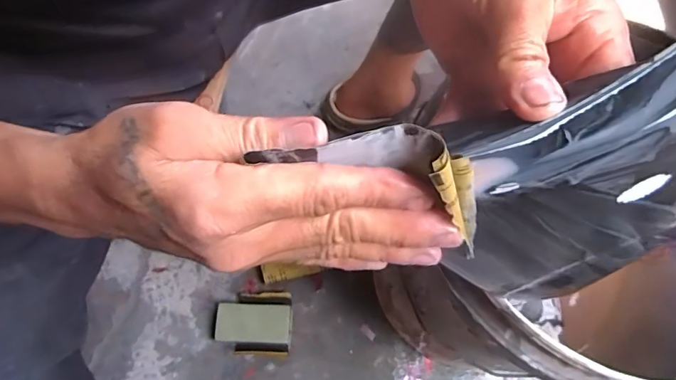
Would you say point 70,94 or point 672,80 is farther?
point 70,94

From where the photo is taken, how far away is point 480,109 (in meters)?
0.23

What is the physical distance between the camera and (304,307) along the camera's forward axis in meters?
0.64

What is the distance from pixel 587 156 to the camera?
0.582ft

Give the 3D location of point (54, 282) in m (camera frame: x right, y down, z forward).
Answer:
(-0.204, 0.066, 0.326)

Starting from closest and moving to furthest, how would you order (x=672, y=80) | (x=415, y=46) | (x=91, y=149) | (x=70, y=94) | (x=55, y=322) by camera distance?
(x=672, y=80)
(x=91, y=149)
(x=55, y=322)
(x=70, y=94)
(x=415, y=46)

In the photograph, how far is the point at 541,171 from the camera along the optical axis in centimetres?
18.3

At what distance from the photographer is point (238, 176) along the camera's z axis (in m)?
0.17

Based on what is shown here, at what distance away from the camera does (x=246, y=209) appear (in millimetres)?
175

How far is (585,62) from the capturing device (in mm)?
192

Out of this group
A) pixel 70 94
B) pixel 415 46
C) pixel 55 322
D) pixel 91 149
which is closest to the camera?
pixel 91 149

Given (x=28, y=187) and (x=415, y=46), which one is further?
(x=415, y=46)

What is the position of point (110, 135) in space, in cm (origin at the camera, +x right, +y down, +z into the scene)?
(-9.6, -2.3, 19.2)

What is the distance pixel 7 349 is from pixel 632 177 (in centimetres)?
36.2

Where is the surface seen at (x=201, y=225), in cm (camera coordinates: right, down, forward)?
(-5.1, 1.4, 17.1)

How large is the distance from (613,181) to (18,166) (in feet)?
0.84

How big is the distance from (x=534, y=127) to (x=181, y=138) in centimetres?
14.3

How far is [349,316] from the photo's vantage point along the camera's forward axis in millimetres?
648

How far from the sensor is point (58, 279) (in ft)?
1.08

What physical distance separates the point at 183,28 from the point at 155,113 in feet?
0.70

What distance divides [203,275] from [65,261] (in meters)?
0.32

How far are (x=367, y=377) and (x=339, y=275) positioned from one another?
0.15 m

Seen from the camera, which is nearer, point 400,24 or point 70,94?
point 70,94
